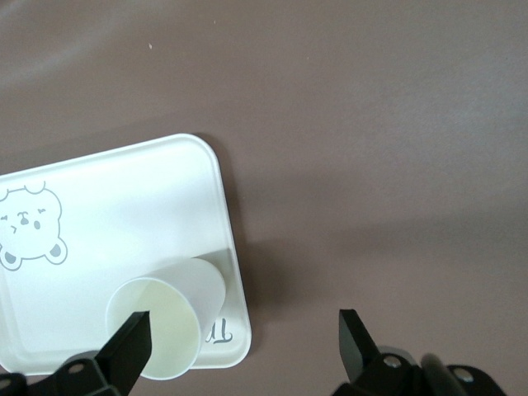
Prompt: Pushing it toward the image centre, which direction does the cup go: left or right?
Response: Right.

Prompt: Would a small leftward step of the gripper, as seen by the wrist camera, shrink its side-to-side gap to the cup?
Response: Yes.

